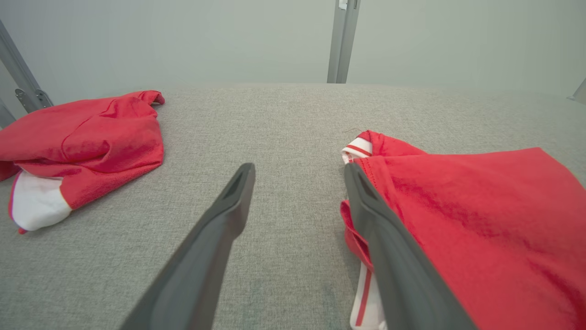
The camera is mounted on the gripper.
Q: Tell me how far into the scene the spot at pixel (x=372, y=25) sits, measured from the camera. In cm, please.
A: 66.2 centimeters
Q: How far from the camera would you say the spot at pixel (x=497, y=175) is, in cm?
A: 18.3 centimeters
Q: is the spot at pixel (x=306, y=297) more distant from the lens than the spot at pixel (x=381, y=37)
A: No
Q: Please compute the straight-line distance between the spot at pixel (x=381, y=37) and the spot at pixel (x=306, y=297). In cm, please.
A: 76.0 centimeters
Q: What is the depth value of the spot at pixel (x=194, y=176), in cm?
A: 22.2 centimeters
